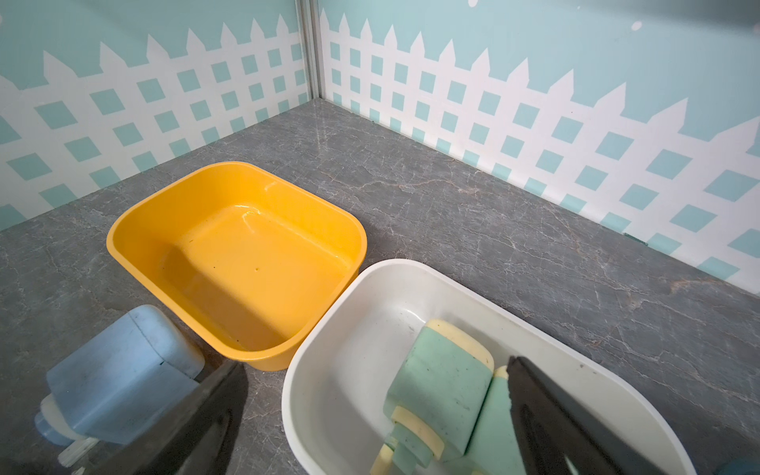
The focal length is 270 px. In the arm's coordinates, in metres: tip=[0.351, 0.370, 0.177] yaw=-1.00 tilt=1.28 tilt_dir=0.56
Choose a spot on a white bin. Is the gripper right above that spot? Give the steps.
White bin: pixel (329, 350)
Going straight down, the gripper lands at: (368, 460)
Offset right in the image ≈ -0.037 m
Offset up in the image ≈ 0.066 m
Image right, in the arm's axes = (cos(yaw), sin(yaw)) = (cos(-1.00), sin(-1.00)) = (0.540, -0.841)
Image up, in the arm's axes = (-sin(yaw), cos(yaw)) = (0.841, 0.540)
Move = offset right × image right + offset up × image up = -0.037 × (0.540, -0.841) + 0.066 × (0.841, 0.540) = (0.036, 0.067) m
Target = tip + move = (0.351, 0.370) + (0.036, 0.067) = (0.387, 0.437) m
Distance to move = √(0.036² + 0.067²) = 0.076 m
Lined up (within 0.02 m)? 0.076 ≥ 0.02, so no
